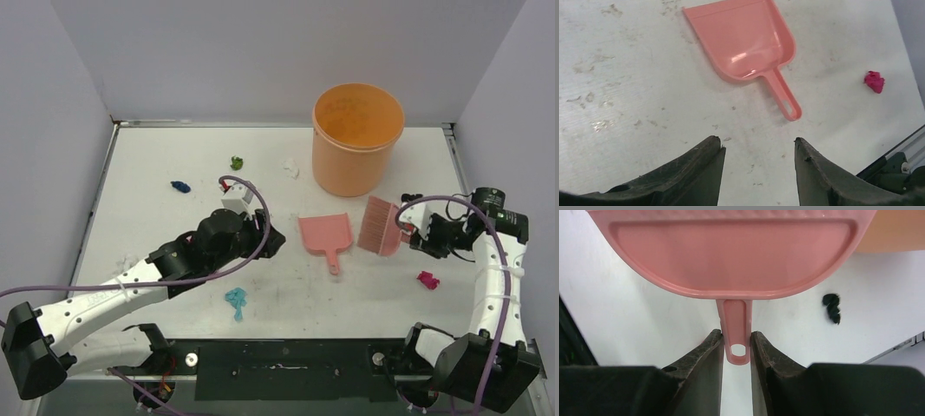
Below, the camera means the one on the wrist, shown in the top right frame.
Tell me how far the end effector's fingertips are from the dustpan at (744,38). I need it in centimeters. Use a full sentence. From the fingertips, the distance to the dustpan at (744,38) comes to 26.5 centimetres.
